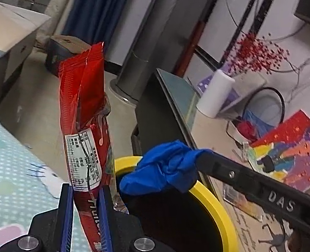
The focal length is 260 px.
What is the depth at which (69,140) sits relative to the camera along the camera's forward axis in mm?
105

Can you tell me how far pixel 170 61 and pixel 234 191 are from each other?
1.40 m

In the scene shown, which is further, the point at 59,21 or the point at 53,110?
the point at 59,21

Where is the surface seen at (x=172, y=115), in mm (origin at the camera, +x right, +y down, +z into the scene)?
(69, -41, 1016)

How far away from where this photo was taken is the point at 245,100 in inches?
46.80

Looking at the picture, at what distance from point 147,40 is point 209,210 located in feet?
4.91

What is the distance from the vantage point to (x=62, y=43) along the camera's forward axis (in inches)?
64.34

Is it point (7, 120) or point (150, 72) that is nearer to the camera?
point (7, 120)

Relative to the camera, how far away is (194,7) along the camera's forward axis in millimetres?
1704

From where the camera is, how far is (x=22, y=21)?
43.58 inches

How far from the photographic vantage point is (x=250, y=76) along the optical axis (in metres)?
1.20

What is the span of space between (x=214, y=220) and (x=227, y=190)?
0.723 ft

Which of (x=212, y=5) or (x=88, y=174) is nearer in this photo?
(x=88, y=174)

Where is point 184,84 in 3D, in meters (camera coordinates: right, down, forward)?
(0.156, -0.208, 1.330)

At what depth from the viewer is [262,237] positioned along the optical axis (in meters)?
0.60

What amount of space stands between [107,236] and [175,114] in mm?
927

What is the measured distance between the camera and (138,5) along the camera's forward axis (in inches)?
77.09

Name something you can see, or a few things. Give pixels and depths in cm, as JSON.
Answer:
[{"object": "red snack wrapper", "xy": [85, 122], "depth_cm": 10.6}]
